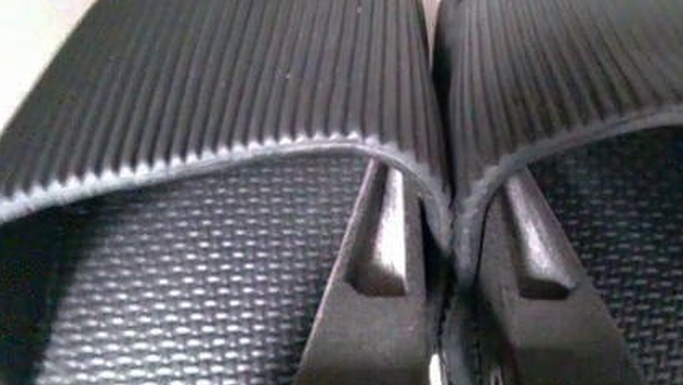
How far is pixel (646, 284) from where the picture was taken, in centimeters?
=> 12.8
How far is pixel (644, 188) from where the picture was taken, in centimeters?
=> 13.6
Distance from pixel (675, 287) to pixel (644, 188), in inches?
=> 1.1
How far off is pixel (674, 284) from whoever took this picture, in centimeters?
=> 12.7
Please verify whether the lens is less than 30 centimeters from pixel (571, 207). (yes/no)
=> yes
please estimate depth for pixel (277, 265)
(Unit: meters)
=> 0.132
